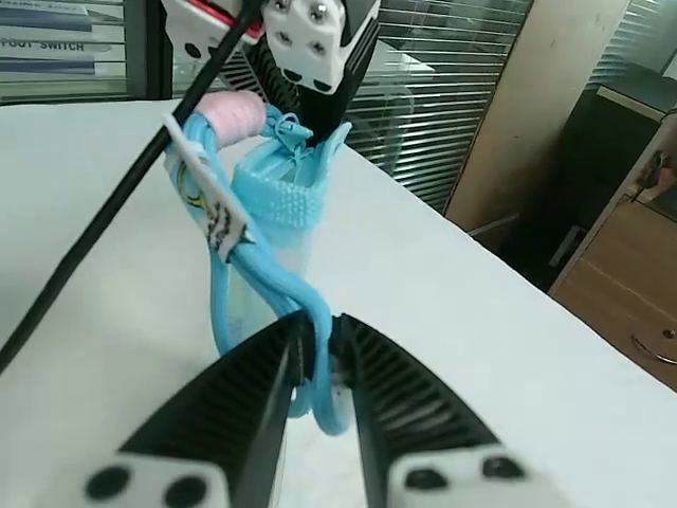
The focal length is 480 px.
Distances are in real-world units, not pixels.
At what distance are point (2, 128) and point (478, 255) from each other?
1.658 ft

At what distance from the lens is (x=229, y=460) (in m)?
0.083

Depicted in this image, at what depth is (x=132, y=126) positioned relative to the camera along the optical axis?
1.765 ft

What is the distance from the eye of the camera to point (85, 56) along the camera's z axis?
620 millimetres

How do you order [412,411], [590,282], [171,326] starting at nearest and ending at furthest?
[412,411], [171,326], [590,282]

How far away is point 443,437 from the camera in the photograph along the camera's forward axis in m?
0.088

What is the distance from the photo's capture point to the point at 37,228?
38.3 cm

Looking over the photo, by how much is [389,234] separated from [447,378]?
0.184m

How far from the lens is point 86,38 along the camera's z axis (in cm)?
61.3

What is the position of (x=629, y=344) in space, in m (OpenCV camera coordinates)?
(0.717, 0.230, 1.223)

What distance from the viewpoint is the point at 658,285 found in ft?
3.770

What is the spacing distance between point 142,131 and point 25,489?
15.59 inches

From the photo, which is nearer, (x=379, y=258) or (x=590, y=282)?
(x=379, y=258)

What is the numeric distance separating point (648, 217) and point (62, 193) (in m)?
1.206

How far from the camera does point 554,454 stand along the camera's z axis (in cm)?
34.7

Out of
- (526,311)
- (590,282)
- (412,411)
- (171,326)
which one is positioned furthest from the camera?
(590,282)

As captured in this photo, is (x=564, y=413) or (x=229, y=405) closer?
(x=229, y=405)

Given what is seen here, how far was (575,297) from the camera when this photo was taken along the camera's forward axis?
1332 millimetres

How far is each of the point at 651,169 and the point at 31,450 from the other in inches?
49.15

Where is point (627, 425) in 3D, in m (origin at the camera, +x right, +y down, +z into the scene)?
(0.225, 0.138, 0.386)

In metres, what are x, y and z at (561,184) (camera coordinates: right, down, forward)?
(0.792, -0.260, 1.788)

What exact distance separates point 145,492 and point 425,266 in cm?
42.4

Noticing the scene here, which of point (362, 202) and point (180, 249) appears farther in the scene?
point (362, 202)
